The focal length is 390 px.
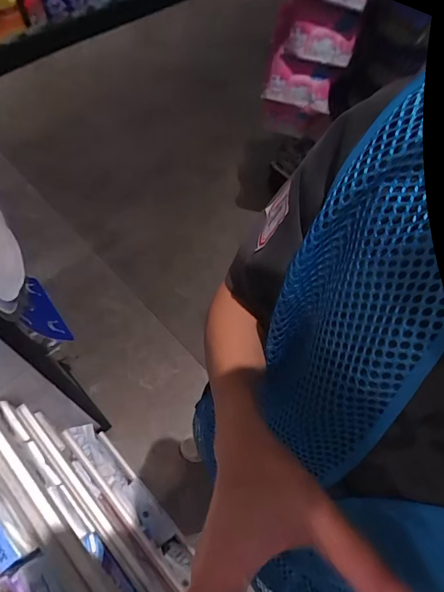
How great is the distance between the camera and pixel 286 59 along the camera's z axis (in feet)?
3.982

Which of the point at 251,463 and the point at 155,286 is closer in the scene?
the point at 251,463

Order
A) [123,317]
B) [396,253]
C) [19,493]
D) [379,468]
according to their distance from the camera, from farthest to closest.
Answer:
1. [123,317]
2. [19,493]
3. [379,468]
4. [396,253]

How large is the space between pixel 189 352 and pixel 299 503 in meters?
1.455

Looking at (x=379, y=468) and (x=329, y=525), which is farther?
(x=379, y=468)

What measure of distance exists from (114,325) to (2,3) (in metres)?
1.796

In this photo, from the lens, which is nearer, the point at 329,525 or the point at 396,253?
the point at 329,525

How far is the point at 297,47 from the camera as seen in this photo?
1.177 meters

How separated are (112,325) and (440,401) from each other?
1470 mm

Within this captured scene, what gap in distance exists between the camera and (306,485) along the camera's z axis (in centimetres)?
19.9

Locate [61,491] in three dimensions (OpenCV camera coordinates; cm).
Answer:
(-26.2, 31.8, 63.5)

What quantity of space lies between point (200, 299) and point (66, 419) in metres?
0.789

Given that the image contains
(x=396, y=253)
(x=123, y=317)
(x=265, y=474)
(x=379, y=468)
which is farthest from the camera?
(x=123, y=317)

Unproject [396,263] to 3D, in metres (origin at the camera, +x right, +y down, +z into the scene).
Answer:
(0.106, -0.020, 0.238)

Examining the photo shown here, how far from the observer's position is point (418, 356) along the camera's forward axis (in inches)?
8.97

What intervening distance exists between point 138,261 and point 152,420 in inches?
25.01

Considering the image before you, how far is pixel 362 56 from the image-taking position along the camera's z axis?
119.2 cm

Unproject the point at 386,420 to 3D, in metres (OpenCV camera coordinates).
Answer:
(0.107, 0.081, 0.254)

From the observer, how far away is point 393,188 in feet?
0.811

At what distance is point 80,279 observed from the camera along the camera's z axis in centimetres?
168.7

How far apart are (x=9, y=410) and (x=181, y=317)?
0.983m

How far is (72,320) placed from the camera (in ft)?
4.957

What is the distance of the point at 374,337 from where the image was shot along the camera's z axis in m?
0.247
